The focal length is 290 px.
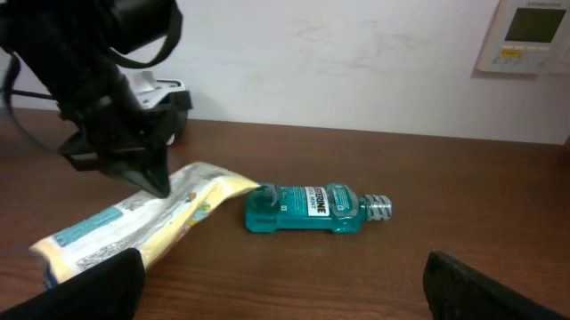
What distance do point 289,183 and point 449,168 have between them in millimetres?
287

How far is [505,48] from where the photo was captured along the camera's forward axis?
52.3cm

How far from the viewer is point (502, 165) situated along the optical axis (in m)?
0.518

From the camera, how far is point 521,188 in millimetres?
455

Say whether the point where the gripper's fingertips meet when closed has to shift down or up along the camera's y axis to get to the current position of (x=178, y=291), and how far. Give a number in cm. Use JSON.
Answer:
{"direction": "down", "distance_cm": 9.0}

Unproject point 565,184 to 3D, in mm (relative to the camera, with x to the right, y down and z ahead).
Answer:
(468, 42, 473)

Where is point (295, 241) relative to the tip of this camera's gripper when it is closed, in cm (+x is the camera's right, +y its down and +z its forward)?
(1.5, 6.0, 23.8)

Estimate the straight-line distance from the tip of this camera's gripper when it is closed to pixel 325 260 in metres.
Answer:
0.231

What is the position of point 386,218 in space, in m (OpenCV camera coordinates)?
(0.127, 0.073, 0.352)

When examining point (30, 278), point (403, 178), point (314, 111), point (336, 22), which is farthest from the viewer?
point (314, 111)

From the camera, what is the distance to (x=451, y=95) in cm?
57.8

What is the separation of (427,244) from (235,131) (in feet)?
1.311

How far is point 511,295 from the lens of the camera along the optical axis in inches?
2.53

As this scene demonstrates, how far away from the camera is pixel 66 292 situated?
0.064m

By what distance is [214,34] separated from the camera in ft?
1.805

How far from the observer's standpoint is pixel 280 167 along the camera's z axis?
47.5 cm

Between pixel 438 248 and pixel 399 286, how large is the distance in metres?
0.083

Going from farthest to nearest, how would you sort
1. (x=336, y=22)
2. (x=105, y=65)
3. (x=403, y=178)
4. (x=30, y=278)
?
1. (x=336, y=22)
2. (x=403, y=178)
3. (x=30, y=278)
4. (x=105, y=65)

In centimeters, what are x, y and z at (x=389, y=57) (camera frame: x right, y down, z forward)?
(20.5, -19.5, 55.0)

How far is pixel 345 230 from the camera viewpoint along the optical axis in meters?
0.335

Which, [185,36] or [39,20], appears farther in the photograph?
[185,36]

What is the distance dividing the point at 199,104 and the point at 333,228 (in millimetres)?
424

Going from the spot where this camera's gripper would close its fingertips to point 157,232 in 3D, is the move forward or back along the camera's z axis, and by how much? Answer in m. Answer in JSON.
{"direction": "forward", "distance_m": 0.182}

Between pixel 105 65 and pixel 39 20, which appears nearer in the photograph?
pixel 39 20

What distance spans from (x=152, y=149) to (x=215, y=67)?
37.0 centimetres

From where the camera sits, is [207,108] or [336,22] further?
[207,108]

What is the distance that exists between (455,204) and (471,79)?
0.295 metres
